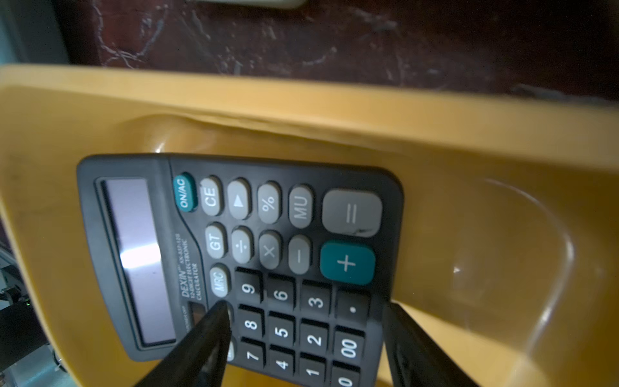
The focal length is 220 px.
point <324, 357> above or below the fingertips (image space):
below
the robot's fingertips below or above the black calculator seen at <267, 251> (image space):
below
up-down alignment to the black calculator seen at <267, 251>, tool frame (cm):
up 2.1
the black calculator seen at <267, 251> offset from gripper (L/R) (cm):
left 1.7
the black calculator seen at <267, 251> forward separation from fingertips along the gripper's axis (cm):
1.3
